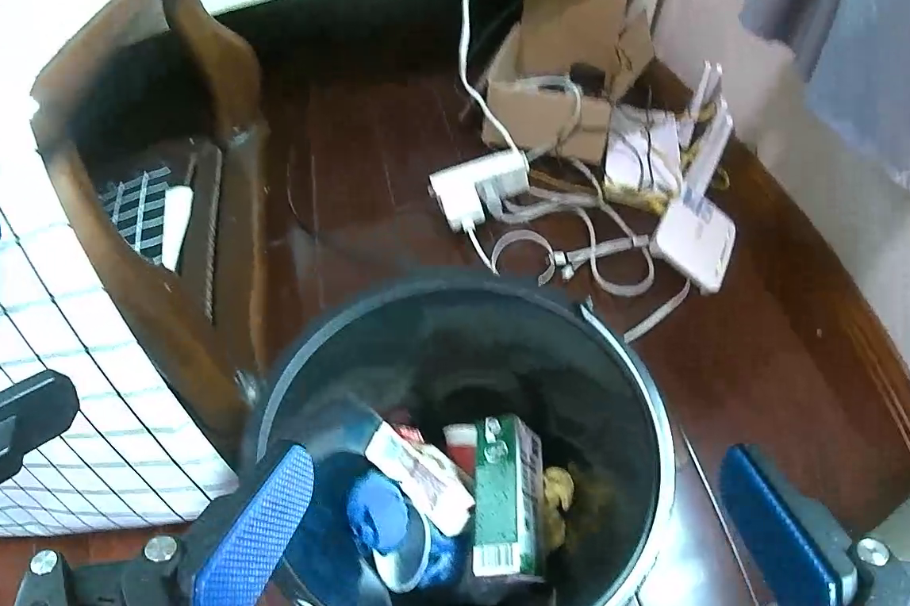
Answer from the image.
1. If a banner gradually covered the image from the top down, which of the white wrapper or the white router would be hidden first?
the white router
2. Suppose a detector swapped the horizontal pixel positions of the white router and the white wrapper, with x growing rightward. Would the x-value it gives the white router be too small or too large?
too small
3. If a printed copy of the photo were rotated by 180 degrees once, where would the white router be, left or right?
left
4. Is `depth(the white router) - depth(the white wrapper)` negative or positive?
positive
